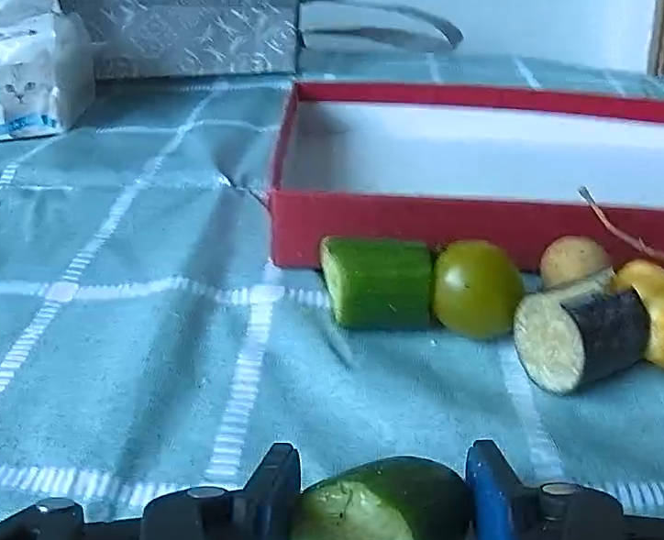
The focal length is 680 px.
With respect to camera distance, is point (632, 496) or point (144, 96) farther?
point (144, 96)

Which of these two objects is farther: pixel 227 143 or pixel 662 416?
pixel 227 143

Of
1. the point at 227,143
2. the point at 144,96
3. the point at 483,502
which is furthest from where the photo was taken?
the point at 144,96

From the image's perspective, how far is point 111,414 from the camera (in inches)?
8.04

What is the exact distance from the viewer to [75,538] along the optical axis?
0.09m

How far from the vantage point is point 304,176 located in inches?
14.35

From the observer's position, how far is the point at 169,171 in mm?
379

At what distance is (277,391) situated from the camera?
219 millimetres

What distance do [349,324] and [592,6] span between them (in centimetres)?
74.0

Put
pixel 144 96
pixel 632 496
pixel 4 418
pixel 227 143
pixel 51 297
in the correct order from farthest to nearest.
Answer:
1. pixel 144 96
2. pixel 227 143
3. pixel 51 297
4. pixel 4 418
5. pixel 632 496

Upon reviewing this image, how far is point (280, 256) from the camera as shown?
0.28 meters

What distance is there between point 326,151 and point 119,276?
6.44 inches

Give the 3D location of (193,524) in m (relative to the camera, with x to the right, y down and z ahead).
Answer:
(-0.020, 0.035, 0.089)

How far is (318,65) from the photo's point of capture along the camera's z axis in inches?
24.09

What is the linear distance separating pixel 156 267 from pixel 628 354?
191 mm

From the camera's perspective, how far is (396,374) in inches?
8.80

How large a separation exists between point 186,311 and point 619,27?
0.77 meters

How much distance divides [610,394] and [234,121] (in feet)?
1.07

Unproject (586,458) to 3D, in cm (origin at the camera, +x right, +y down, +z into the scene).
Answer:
(7.4, 5.5, 18.5)

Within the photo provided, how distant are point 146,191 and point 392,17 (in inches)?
15.55

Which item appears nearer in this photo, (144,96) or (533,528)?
(533,528)

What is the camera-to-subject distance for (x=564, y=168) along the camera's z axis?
393 millimetres

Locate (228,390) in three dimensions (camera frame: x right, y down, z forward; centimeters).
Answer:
(-3.4, 3.9, 21.9)
